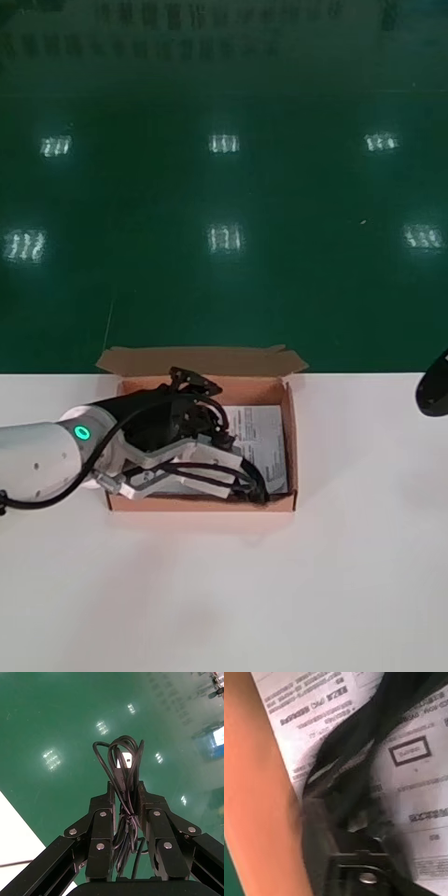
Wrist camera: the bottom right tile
The estimated depth of the spot at pixel <238, 712> from the camera is 28cm.
In this image, the depth of the spot at pixel <269, 827> is roughly 28cm.
The spot at pixel <357, 751> and the box wall located at <238, 755> sit about 7cm from each other.
